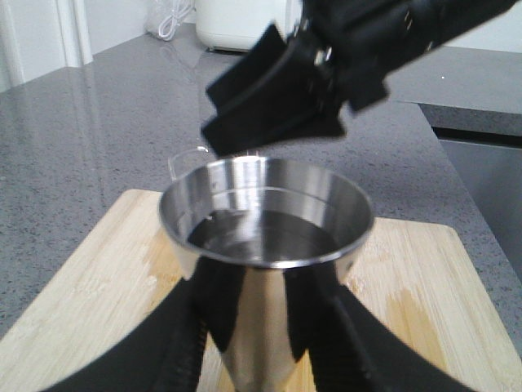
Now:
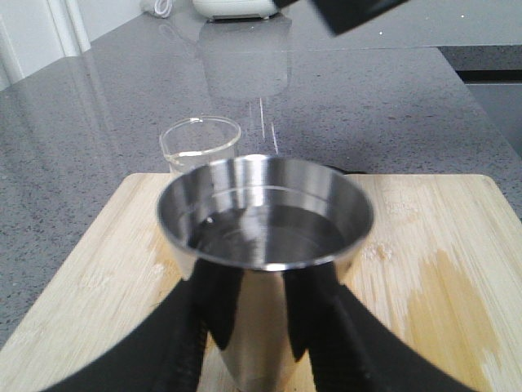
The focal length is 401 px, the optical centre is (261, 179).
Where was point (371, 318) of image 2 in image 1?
on the gripper
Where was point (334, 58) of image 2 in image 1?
hidden
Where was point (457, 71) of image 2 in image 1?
[433, 127]
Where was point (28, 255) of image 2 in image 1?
[23, 255]
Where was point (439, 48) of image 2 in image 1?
[419, 105]
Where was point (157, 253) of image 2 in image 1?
[152, 266]
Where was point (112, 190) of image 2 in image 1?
[108, 202]
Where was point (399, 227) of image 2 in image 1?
[371, 264]
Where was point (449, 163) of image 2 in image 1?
[419, 212]
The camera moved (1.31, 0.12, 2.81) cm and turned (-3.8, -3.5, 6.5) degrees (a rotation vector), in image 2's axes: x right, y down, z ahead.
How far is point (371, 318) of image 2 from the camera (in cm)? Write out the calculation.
Same point in image 1: it moves with the camera, so can't triangulate
Estimated depth: about 8.7 cm
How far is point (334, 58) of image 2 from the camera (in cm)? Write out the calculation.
Same point in image 1: hidden, so can't triangulate
Estimated depth: about 61.5 cm
